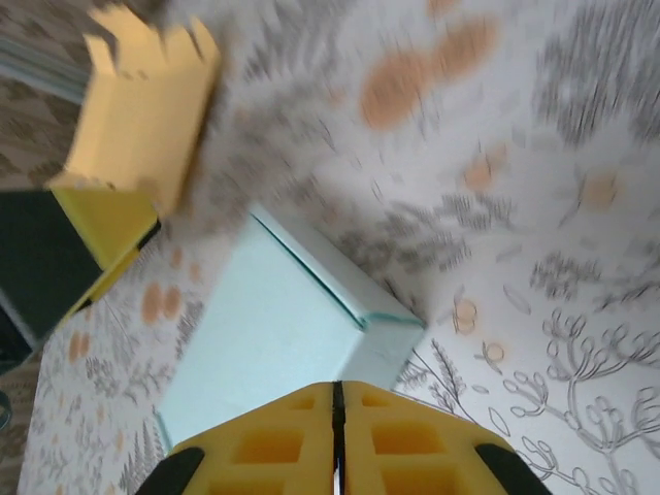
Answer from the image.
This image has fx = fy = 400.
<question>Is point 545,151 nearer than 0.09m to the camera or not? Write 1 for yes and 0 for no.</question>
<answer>0</answer>
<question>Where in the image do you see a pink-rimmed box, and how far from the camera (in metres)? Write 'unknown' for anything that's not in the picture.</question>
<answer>unknown</answer>
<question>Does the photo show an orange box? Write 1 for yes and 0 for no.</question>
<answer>1</answer>
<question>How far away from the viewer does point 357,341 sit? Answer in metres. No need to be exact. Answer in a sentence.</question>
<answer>Its depth is about 0.15m.</answer>
